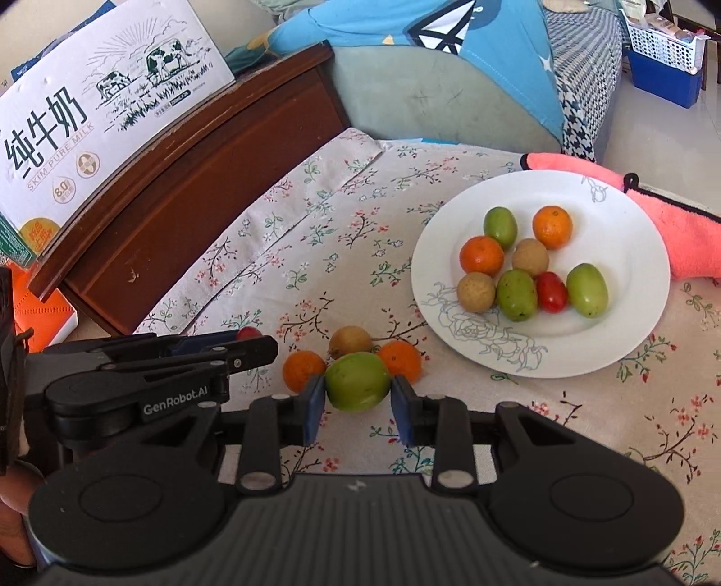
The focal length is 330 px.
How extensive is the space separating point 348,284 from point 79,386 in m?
0.23

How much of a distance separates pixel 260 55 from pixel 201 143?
11.56 inches

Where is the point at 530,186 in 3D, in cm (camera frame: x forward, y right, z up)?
(26.9, 16.3, 10.9)

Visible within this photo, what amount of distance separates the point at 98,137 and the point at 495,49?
1.523 ft

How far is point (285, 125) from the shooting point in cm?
41.1

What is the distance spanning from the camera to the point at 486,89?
0.31 m

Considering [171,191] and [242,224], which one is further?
[242,224]

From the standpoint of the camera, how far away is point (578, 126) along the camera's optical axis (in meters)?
0.35

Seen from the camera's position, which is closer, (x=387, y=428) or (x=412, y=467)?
(x=412, y=467)

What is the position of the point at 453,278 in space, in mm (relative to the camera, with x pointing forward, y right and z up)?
(251, 76, 19)

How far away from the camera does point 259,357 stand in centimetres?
18.0

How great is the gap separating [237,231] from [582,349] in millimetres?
372

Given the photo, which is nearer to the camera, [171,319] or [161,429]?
[161,429]

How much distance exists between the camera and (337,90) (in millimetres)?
456

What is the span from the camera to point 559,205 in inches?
9.78

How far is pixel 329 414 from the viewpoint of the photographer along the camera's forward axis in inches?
8.89

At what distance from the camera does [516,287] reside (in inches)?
7.79

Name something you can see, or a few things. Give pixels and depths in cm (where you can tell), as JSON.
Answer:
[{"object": "green fruit", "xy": [357, 380], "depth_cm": 13.9}, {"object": "white glazed plate", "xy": [631, 252], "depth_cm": 18.7}, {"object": "fluffy pink cloth", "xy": [676, 225]}]
